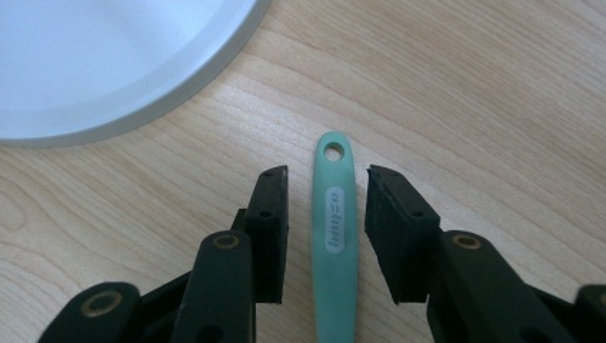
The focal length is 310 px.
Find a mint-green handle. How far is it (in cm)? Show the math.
Location: (333, 206)
Opposite edges: (312, 237), (358, 237)
Size in the image = 358 − 312 = 46 px
Real size ≈ 1.7 cm
Depth = focal length × real size / size in the image = 310 × 1.7 / 46 = 11.5 cm
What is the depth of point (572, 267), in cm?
12.0
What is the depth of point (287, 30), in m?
0.138
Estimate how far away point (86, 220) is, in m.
0.128
